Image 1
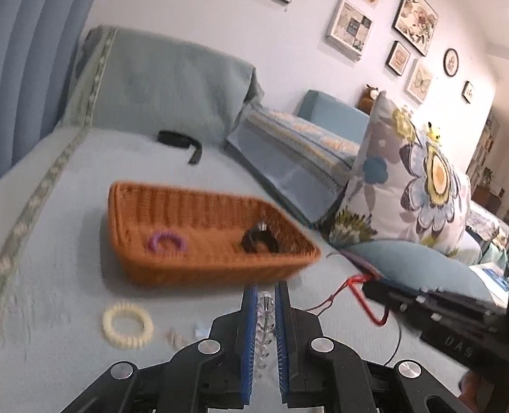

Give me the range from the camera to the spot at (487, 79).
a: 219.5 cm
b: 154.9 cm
a
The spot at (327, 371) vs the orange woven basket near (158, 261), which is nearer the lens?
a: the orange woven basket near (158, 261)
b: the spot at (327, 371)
b
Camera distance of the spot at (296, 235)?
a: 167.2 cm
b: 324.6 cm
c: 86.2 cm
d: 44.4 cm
d
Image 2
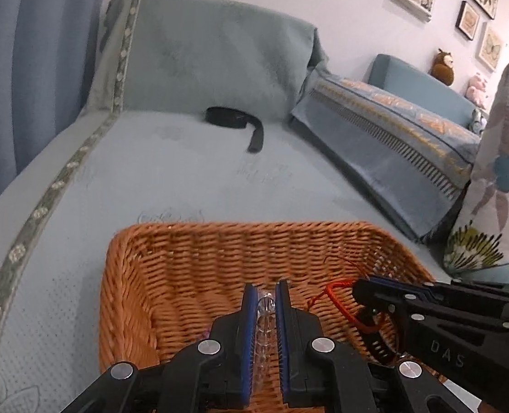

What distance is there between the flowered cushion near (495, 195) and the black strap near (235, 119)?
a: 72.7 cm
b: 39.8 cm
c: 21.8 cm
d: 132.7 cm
a
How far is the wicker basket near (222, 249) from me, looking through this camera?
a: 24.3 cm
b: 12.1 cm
a
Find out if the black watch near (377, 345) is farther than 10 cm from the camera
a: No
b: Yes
b
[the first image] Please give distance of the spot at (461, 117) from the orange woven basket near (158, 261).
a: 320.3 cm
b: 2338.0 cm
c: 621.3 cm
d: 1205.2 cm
a
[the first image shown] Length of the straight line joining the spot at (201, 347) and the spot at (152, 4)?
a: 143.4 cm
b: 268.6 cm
a
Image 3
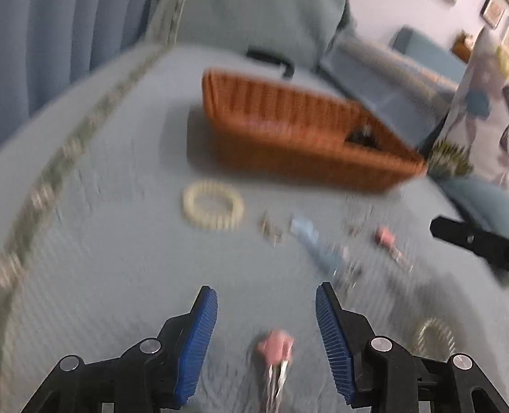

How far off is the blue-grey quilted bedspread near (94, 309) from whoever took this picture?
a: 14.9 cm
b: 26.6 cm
a
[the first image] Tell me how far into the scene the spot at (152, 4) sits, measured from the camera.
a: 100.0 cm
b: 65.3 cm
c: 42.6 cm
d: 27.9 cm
a
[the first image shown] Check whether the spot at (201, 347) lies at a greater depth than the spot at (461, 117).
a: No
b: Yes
a
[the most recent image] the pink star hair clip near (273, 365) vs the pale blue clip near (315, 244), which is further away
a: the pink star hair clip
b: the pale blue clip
b
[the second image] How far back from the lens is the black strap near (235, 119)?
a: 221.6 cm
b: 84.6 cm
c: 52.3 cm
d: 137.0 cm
b
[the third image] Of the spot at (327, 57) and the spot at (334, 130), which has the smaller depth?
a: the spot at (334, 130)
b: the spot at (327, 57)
a
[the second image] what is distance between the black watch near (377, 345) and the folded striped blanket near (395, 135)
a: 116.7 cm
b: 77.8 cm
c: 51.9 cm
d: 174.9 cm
c
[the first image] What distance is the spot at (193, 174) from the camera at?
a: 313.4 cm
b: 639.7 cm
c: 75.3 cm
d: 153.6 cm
c
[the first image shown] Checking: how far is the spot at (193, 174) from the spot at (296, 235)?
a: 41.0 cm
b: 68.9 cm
a
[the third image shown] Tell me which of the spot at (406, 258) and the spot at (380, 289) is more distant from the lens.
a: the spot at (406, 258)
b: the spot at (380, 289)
a
